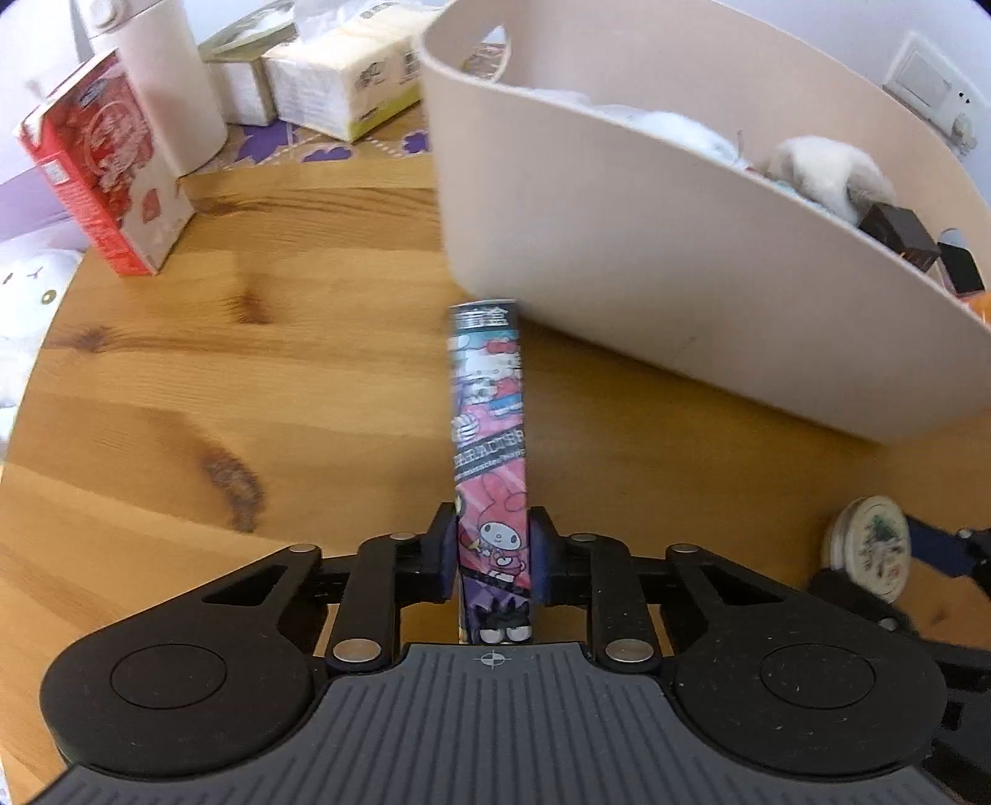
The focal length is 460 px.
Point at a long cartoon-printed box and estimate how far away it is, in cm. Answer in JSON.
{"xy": [487, 428], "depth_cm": 13.8}
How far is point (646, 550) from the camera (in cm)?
17.0
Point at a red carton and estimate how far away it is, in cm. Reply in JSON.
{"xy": [142, 227], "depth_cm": 17.7}
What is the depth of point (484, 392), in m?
0.142
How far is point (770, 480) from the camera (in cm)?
17.7
